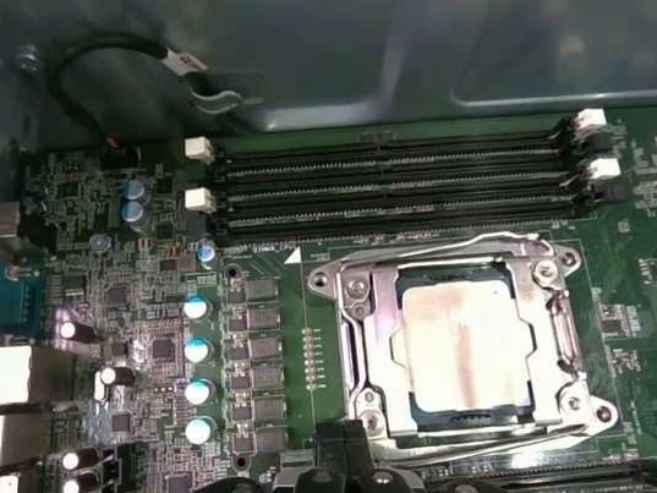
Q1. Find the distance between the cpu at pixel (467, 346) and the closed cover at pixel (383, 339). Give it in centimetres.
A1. 2.9

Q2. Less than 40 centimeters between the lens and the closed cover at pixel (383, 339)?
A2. Yes.

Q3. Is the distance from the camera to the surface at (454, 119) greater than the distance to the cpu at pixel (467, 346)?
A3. Yes.

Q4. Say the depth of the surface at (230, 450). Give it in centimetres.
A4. 16.2

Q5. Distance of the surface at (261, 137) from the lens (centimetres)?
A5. 19.5

